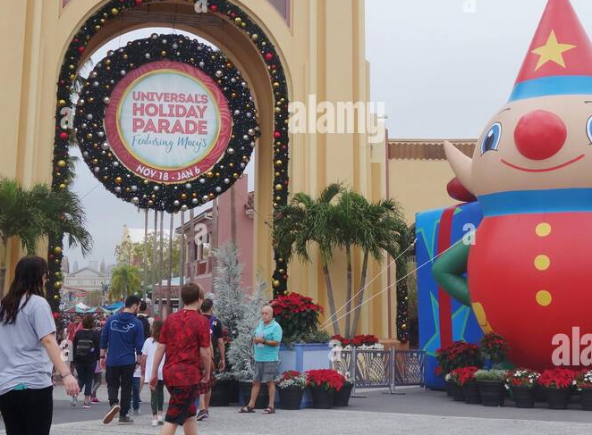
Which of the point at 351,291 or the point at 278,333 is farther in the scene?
the point at 351,291

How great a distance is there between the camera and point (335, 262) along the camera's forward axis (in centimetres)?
2082

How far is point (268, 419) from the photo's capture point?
1257cm

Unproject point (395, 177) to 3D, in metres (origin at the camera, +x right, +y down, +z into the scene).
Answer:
(3.19, -1.29, 28.53)

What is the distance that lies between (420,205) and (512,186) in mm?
14187

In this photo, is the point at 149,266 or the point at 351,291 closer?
the point at 351,291

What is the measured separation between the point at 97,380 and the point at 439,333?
6610 mm

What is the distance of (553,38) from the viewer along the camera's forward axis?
14867 mm

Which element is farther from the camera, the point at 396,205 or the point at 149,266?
the point at 149,266

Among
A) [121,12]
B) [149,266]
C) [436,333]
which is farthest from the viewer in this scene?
[149,266]

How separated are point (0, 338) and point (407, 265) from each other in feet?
57.3

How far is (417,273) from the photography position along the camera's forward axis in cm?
1863

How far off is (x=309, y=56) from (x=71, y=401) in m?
9.82

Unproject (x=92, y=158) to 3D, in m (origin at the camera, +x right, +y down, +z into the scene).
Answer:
(-4.53, -1.33, 20.20)

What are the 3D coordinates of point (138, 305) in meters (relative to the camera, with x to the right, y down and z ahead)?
(-2.30, 1.28, 13.31)

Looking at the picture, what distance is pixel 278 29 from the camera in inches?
854

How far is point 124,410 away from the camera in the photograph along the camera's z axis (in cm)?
1198

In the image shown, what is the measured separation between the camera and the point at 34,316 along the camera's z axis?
5.89 m

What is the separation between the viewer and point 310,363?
14936 mm

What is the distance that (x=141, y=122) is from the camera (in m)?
20.7

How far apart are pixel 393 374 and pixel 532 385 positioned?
454 cm

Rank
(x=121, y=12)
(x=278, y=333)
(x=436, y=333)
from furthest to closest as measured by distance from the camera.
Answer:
1. (x=121, y=12)
2. (x=436, y=333)
3. (x=278, y=333)

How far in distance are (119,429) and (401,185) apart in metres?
18.5
